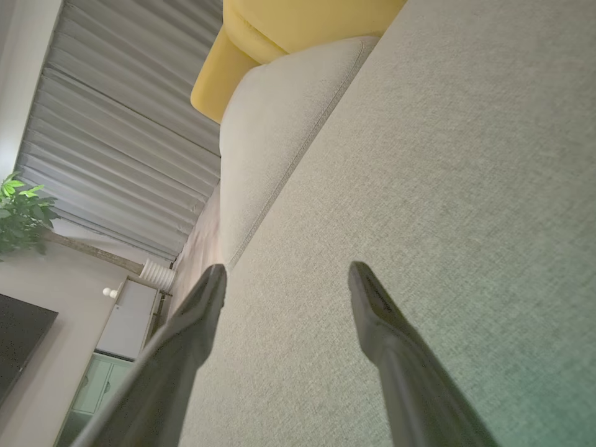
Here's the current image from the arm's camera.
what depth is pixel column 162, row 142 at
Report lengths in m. About 3.526 m.
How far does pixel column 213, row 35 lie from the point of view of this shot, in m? I'd estimate 3.210 m.
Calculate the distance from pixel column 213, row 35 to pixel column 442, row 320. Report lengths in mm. Best guess: 3757 mm.
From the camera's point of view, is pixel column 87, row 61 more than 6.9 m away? no
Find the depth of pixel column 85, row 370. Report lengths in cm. Roughly 196.2 cm from the viewpoint.
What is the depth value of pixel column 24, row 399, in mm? Estimated at 1864 mm.
